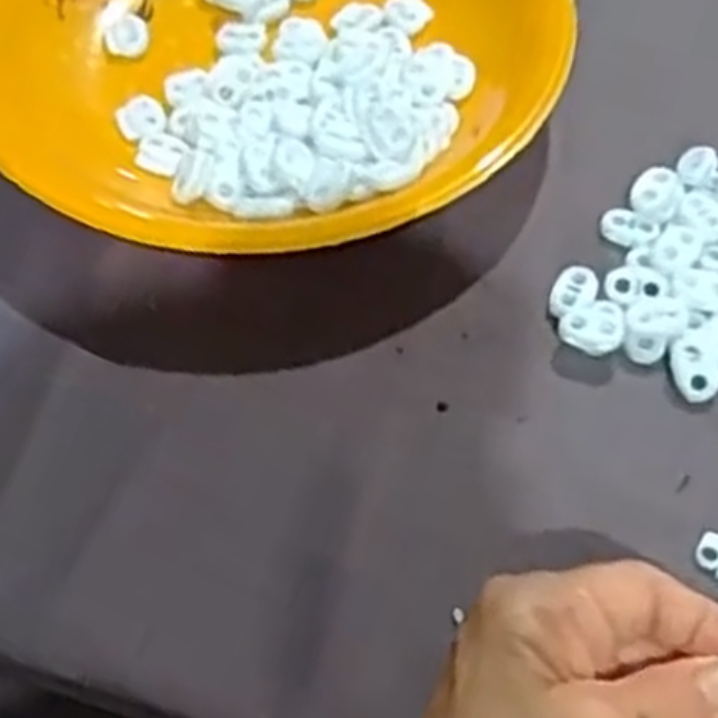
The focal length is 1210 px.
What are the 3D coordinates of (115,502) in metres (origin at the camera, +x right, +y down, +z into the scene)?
(-0.081, 0.048, 0.403)

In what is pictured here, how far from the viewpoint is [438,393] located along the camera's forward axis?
16.69 inches

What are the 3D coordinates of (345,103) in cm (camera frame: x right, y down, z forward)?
(-0.5, -9.8, 46.2)

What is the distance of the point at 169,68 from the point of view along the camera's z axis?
510 mm

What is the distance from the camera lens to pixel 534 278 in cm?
44.5

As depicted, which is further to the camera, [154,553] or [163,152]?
[163,152]

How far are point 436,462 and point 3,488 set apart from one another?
0.146 metres

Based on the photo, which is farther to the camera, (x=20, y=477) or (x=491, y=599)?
(x=20, y=477)

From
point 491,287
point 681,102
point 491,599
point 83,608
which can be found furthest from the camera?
point 681,102

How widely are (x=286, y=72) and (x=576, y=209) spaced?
130 millimetres

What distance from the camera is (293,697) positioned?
36.7 cm

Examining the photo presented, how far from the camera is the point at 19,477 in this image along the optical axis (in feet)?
1.329

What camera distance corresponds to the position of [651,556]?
15.35 inches

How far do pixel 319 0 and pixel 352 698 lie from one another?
1.000 ft

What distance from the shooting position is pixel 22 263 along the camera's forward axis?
1.524 ft

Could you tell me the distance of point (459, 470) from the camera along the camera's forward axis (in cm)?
41.0

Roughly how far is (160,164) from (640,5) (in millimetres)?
228

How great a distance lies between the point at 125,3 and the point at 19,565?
26.3 centimetres

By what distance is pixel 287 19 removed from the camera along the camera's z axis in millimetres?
520

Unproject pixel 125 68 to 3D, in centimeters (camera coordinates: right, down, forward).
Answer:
(-10.0, -12.4, 50.7)

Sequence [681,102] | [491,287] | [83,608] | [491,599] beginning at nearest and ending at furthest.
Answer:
1. [491,599]
2. [83,608]
3. [491,287]
4. [681,102]

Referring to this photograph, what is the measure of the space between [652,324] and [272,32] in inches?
8.15
